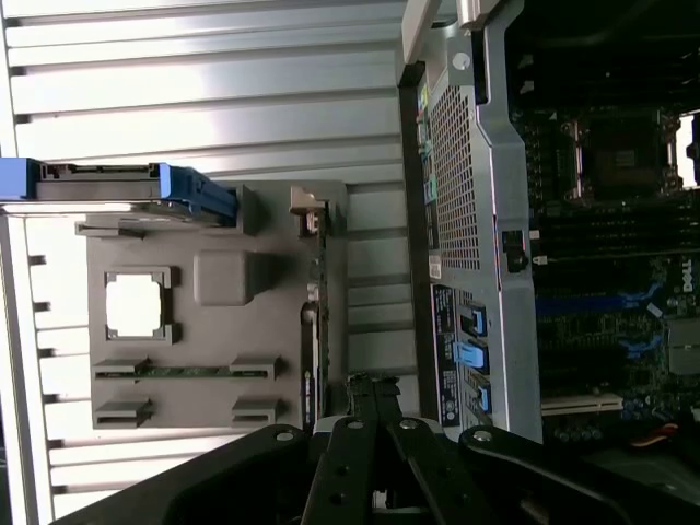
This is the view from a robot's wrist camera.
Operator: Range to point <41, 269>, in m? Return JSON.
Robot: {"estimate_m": 0.365}
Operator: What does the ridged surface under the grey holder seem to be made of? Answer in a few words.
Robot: Shiny silver metal
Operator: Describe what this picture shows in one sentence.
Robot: A black robot gripper is seen from above a grey fixture holding computer parts on a ridged silver surface, next to an open computer case with a dark circuit board inside.
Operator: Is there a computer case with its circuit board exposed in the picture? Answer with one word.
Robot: Yes
